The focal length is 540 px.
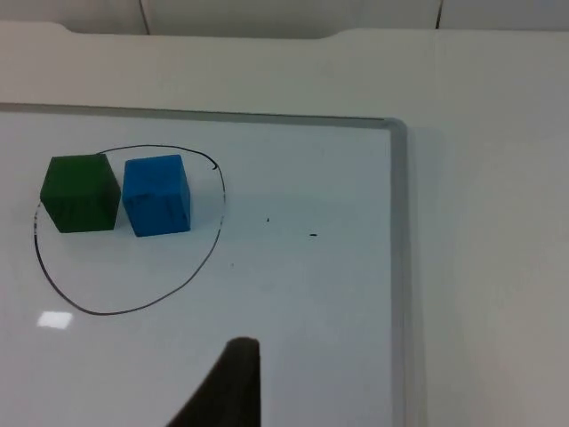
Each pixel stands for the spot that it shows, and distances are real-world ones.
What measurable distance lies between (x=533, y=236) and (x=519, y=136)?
13.5 cm

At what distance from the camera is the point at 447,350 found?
1.323 feet

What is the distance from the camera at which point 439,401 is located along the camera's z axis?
37.8 centimetres

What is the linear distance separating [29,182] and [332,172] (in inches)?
11.83

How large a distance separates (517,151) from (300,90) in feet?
0.803

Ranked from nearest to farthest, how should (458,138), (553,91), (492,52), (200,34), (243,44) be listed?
(458,138)
(553,91)
(492,52)
(243,44)
(200,34)

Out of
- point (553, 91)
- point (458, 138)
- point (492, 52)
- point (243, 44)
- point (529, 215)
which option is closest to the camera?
point (529, 215)

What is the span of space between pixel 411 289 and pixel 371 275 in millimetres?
34

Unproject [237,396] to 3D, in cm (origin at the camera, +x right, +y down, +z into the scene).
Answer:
(-0.8, 2.8, 9.1)

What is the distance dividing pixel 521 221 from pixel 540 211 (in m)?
0.024

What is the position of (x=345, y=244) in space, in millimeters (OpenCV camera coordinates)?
(54, 13, 469)

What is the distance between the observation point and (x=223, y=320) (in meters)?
0.426

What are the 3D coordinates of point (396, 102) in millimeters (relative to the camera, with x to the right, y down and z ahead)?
(125, -140, 604)

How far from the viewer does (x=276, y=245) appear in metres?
0.473

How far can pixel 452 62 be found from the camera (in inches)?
25.50

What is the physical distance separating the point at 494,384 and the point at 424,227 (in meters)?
0.150

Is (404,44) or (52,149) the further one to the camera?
(404,44)

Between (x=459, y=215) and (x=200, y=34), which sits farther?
(x=200, y=34)

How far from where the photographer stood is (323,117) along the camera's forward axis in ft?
1.925

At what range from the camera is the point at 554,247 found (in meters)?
0.460

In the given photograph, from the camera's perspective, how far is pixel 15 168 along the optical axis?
558mm

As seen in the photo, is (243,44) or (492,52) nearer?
(492,52)

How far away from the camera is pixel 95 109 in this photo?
0.617 m
